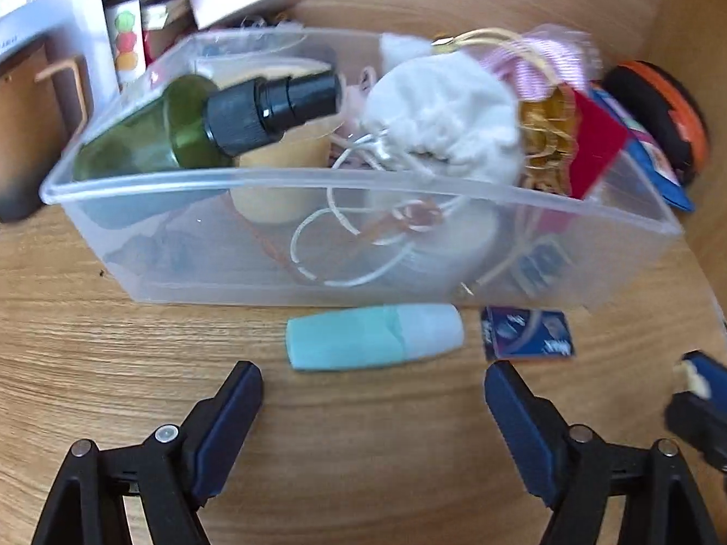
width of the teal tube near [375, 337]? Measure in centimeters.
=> 2.4 cm
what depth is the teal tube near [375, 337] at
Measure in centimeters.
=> 12.7 cm
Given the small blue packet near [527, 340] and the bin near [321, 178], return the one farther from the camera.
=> the small blue packet
